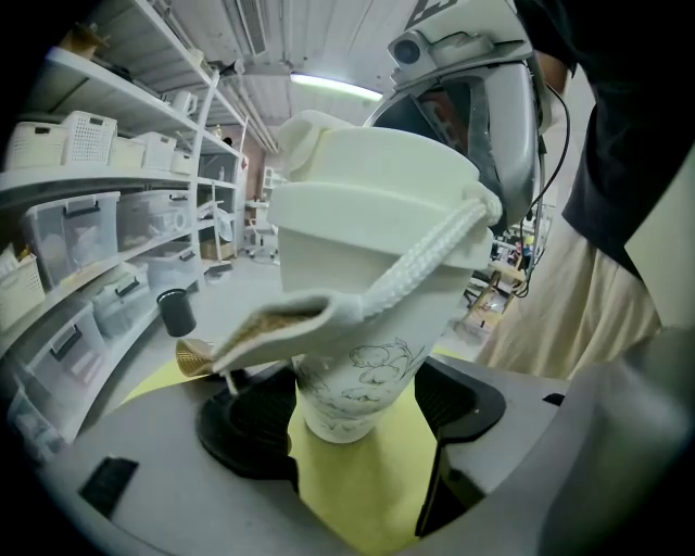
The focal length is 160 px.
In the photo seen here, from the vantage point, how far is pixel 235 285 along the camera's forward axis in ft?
4.921

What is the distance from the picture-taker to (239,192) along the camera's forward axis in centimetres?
193.4

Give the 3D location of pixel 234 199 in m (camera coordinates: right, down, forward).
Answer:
(-1.565, -1.013, 1.788)

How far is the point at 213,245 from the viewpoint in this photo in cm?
140.5

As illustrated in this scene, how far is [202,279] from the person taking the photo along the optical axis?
1.246m

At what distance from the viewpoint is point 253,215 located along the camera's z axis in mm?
2623

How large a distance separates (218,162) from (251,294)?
5.867 feet

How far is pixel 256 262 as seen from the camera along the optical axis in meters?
2.169

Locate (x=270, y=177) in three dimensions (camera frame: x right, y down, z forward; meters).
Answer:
(-2.375, -2.870, 4.101)

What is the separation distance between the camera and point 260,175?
396.4cm

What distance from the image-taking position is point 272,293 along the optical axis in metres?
1.553

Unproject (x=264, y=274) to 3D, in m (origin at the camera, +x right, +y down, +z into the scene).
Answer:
(-1.087, -0.019, 1.893)

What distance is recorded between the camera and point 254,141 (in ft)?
9.995
